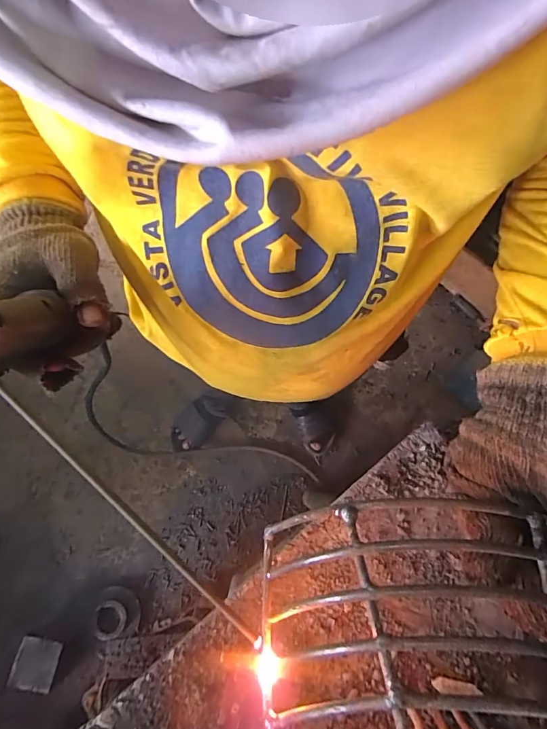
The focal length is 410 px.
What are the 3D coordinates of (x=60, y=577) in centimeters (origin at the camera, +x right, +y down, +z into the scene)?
(-58.1, 58.1, 114.5)

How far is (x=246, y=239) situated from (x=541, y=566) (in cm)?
23.3

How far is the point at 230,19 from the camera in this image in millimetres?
134

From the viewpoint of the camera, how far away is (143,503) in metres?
1.167

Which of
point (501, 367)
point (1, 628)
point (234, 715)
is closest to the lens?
point (501, 367)

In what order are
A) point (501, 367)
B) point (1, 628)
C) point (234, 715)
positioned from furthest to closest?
point (1, 628) → point (234, 715) → point (501, 367)

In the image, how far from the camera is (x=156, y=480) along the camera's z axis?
3.882ft

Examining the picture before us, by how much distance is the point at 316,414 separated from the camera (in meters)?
1.190

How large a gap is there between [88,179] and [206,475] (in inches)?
40.96

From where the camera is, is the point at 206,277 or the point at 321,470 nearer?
the point at 206,277

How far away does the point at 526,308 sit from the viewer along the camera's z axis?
253 millimetres

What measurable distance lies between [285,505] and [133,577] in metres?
0.436

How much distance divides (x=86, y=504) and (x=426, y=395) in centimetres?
104.2

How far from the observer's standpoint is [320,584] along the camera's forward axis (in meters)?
0.315

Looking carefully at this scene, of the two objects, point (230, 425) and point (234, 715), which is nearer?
point (234, 715)

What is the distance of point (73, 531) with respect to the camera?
3.879 feet

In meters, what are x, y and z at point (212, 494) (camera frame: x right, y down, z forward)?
(-0.172, 0.365, 1.169)

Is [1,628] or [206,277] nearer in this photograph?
[206,277]

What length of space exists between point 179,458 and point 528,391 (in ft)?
3.514

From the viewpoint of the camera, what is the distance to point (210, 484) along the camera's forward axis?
117.8cm

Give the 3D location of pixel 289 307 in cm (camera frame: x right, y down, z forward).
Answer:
(1.0, -3.7, 26.1)

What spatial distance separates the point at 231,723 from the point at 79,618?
0.998 m

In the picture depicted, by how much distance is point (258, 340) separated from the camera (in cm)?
28.4
